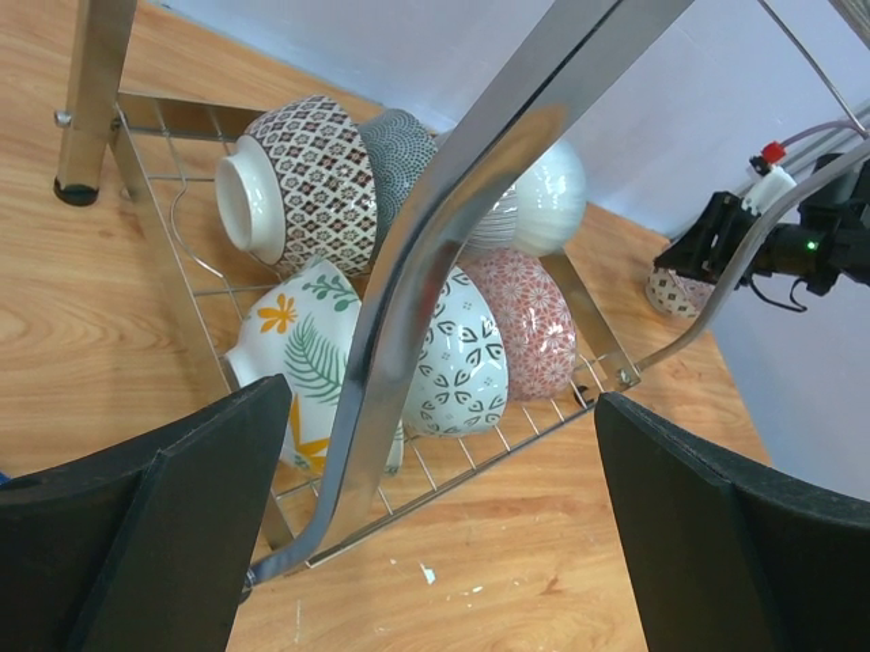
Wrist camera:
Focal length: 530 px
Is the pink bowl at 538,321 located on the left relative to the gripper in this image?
Nope.

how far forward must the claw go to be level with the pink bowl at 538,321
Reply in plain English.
About 14.0 centimeters, forward only.

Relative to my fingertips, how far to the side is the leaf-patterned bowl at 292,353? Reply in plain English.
6.5 centimeters to the left.

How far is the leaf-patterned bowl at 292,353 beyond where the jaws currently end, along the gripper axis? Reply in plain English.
5.5 centimeters forward.

